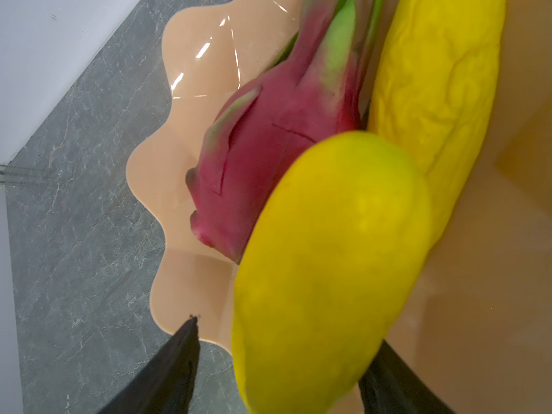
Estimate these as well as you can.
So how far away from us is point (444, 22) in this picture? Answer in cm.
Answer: 8.0 centimeters
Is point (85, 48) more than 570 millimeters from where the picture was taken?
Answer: no
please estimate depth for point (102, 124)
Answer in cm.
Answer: 31.1 centimeters
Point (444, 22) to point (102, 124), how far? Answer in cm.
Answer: 37.8 centimeters
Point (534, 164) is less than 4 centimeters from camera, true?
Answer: no
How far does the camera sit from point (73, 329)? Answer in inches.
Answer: 13.1 inches
